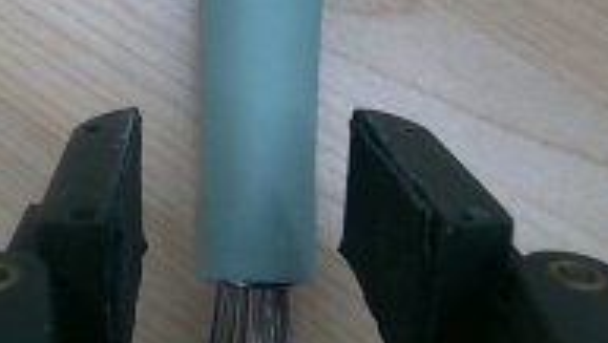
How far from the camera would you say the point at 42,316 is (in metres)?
0.064

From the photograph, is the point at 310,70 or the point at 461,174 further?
the point at 310,70

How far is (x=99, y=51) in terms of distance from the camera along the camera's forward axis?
13.8 cm

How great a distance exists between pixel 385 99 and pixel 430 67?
12mm

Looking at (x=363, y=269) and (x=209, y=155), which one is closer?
(x=363, y=269)

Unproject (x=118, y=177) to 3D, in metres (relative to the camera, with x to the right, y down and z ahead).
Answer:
(-0.024, 0.001, 0.085)

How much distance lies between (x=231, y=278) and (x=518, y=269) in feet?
0.186

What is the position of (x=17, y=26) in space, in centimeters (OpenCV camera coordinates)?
(-6.0, -3.0, 13.5)

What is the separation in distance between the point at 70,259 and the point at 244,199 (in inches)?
1.97

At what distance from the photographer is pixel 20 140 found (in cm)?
13.5

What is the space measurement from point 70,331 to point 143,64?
75 mm

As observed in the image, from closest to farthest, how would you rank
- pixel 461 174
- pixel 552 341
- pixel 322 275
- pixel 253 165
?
pixel 552 341 < pixel 461 174 < pixel 253 165 < pixel 322 275

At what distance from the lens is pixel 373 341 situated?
14.7 centimetres

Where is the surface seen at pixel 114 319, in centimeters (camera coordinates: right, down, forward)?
(-2.2, 1.7, 7.8)

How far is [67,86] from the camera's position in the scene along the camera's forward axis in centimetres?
13.7

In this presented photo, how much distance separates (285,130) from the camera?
12.4 cm

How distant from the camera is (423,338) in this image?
0.278 feet

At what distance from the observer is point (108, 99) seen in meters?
0.138

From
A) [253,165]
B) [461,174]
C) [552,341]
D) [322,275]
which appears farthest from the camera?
[322,275]

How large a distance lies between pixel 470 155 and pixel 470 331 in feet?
0.235

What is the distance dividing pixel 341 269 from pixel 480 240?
0.069 meters

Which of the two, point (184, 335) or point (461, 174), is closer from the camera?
point (461, 174)

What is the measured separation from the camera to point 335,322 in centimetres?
14.6
